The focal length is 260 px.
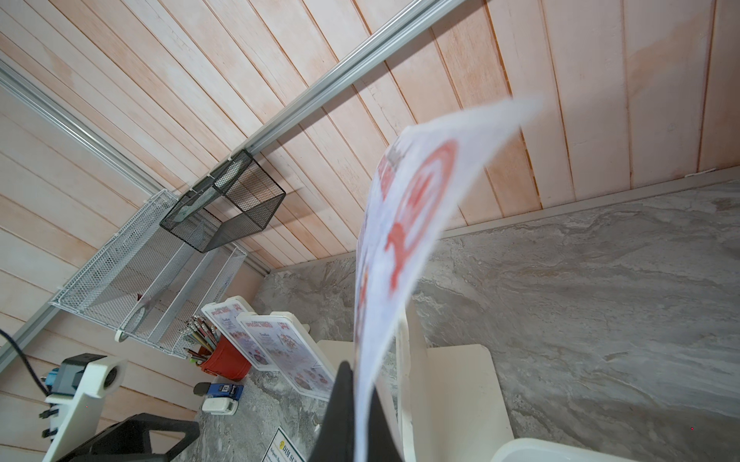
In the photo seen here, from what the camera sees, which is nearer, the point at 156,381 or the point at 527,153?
the point at 527,153

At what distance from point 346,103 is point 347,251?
435 mm

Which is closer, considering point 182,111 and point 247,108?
point 247,108

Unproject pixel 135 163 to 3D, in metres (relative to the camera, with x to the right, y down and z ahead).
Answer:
(-0.671, -0.183, 0.789)

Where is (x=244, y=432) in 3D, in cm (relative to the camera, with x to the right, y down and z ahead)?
(-25.5, 44.3, 59.7)

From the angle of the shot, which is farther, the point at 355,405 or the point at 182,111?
the point at 182,111

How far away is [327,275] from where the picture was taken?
76.0cm

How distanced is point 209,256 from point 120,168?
13.60 inches

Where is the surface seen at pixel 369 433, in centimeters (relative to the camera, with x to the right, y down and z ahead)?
(0.3, 4.5, 6.1)

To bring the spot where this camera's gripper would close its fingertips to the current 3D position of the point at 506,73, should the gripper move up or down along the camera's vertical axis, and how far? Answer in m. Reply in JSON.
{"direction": "up", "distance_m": 0.254}

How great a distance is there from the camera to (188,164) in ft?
2.38

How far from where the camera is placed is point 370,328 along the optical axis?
83mm

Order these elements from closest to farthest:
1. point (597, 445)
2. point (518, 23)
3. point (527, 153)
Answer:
point (597, 445), point (518, 23), point (527, 153)

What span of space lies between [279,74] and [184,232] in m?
0.53

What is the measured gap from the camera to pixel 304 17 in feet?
1.29

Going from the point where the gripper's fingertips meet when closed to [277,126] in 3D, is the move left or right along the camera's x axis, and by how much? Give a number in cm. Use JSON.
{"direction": "left", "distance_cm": 15.3}

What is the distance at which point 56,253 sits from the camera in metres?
0.66

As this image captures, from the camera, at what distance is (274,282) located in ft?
3.08

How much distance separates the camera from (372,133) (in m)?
0.50

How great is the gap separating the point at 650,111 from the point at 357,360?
49.2 cm

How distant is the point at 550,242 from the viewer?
427 mm

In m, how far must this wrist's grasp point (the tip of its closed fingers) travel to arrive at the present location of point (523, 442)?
0.28

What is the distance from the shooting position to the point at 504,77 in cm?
36.6

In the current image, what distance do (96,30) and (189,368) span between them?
835mm

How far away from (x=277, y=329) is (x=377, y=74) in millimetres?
421

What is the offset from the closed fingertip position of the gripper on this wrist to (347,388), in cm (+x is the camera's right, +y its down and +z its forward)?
(-0.7, -0.7, -1.8)

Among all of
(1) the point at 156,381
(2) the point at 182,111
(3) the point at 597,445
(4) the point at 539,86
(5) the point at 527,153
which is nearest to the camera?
(3) the point at 597,445
